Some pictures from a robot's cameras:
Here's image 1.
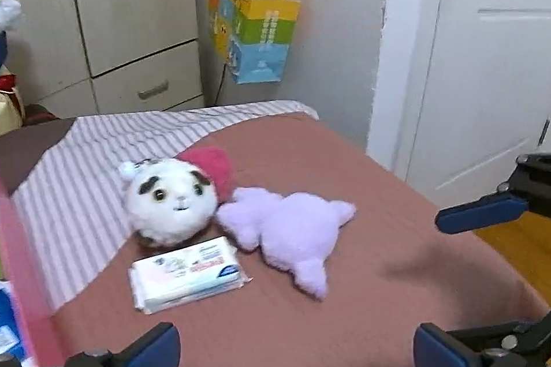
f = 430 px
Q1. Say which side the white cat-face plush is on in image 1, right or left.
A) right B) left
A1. B)

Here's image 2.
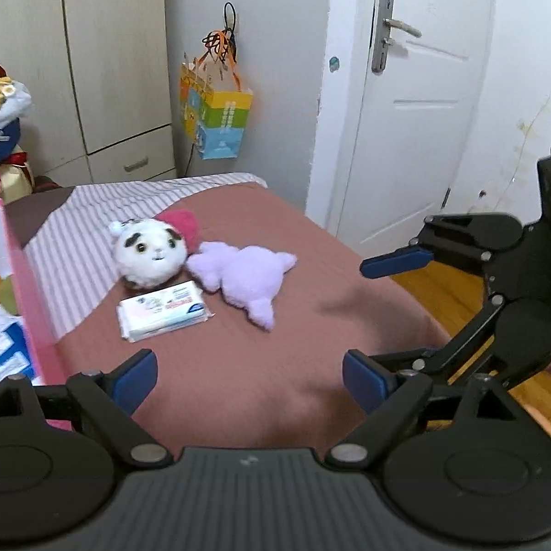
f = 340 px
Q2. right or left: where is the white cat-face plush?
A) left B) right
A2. A)

